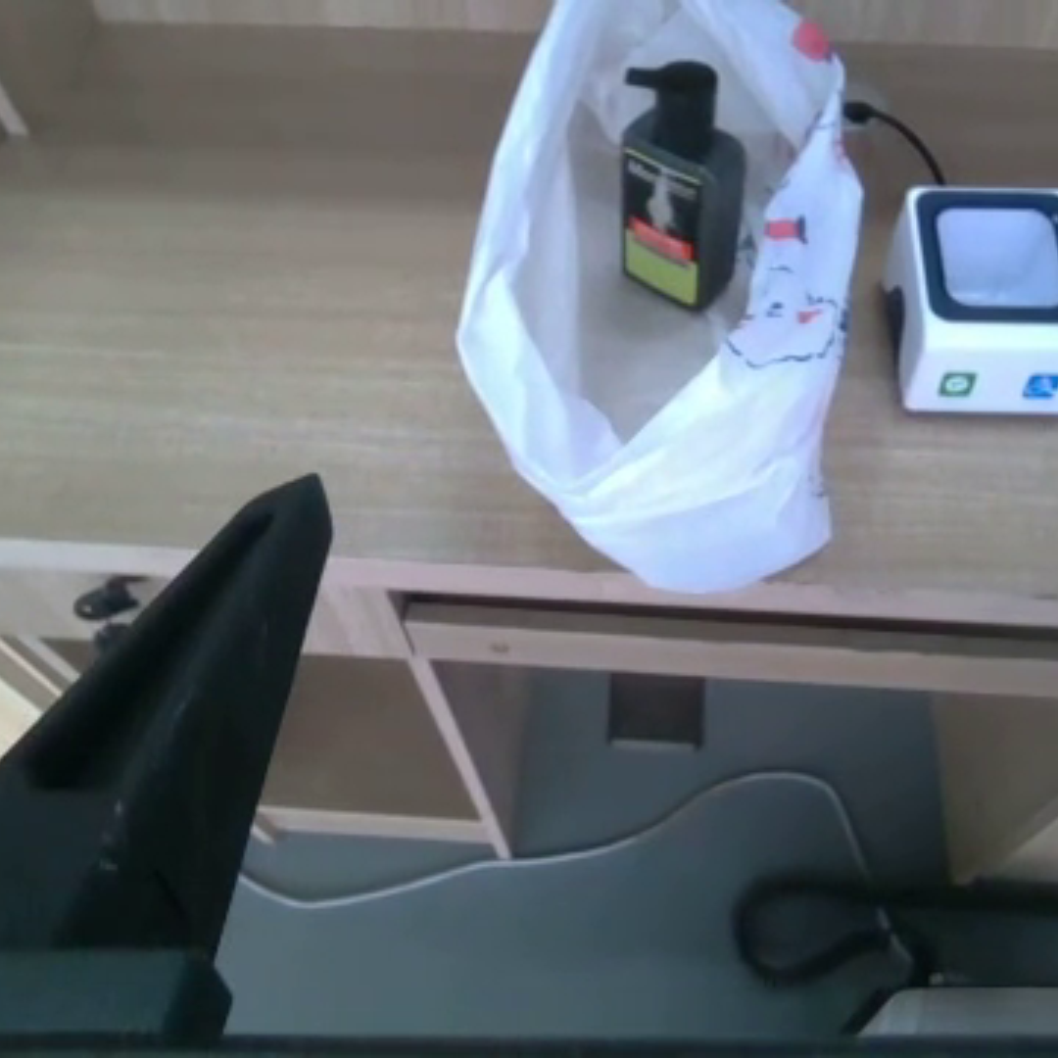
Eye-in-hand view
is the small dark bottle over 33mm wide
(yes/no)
yes
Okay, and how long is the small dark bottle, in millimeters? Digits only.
131
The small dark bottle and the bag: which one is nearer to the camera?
bag
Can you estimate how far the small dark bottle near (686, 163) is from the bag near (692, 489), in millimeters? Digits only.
194
